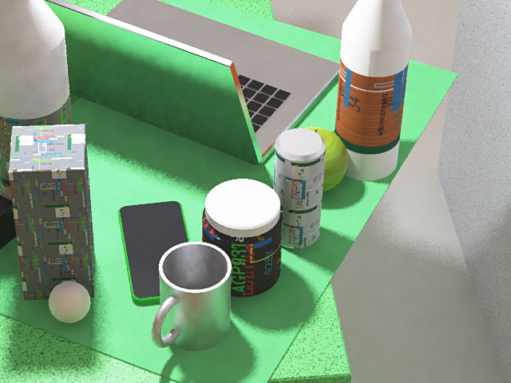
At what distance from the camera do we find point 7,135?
149.6 centimetres

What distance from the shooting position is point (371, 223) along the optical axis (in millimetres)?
2485

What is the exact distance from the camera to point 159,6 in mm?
1888

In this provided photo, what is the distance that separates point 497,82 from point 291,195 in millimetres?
742

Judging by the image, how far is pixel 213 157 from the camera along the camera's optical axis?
1678 mm

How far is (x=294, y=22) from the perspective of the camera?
293.7 centimetres

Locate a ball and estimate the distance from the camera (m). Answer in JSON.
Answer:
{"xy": [69, 302], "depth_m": 1.446}

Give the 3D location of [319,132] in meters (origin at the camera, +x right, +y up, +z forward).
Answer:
(0.072, 0.067, 1.607)

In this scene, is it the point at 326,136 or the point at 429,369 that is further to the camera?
the point at 429,369

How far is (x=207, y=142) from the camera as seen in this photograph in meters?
1.681

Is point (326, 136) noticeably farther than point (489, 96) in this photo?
No

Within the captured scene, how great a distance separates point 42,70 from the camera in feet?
4.739

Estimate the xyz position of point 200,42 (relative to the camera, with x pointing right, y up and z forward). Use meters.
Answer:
(-0.071, 0.191, 1.829)

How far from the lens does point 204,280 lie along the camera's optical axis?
4.847 feet

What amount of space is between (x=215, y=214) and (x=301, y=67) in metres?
0.399

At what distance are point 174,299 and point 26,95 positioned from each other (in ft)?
0.860

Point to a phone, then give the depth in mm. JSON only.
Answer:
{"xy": [149, 243], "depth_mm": 1554}

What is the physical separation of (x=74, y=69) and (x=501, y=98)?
2.404 ft

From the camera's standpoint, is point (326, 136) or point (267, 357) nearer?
point (267, 357)
